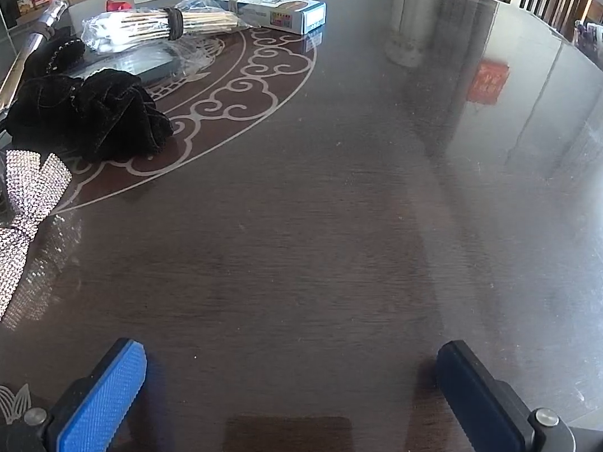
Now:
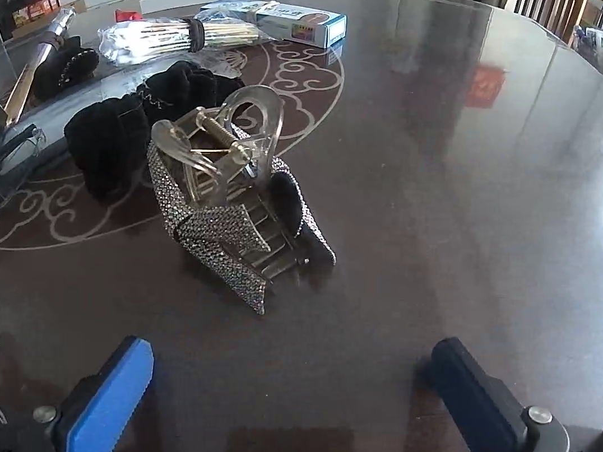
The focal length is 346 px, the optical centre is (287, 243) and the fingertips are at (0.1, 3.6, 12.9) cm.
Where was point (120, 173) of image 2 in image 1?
[90, 153]
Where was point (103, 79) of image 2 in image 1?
[88, 66]
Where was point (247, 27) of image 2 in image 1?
[226, 15]
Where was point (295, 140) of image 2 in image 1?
[255, 121]
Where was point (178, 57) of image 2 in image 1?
[157, 45]
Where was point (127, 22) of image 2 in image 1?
[111, 13]
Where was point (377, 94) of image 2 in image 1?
[366, 84]
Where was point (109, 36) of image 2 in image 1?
[91, 26]
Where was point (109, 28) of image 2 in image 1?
[91, 18]
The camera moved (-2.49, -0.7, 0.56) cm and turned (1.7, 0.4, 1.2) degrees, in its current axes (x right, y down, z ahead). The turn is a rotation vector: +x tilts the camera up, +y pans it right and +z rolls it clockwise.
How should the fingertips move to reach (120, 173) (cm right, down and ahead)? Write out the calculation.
Match in image 1: (90, 153)
Lens distortion: too large to triangulate
Depth ≈ 15.2 cm
Right of the camera ≈ -8.2 cm
Down from the camera ≈ -3.4 cm
Offset = (right, down, depth) - fingertips = (-8.2, -3.4, 15.2) - (0.1, 3.6, 12.9) = (-8.3, -7.0, 2.3) cm
Between the fingers? no
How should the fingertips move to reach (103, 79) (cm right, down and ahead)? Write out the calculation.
Match in image 1: (88, 66)
Lens distortion: too large to triangulate
Depth ≈ 21.9 cm
Right of the camera ≈ -14.3 cm
Down from the camera ≈ -12.8 cm
Offset = (right, down, depth) - fingertips = (-14.3, -12.8, 21.9) - (0.1, 3.6, 12.9) = (-14.4, -16.4, 9.0) cm
Between the fingers? no
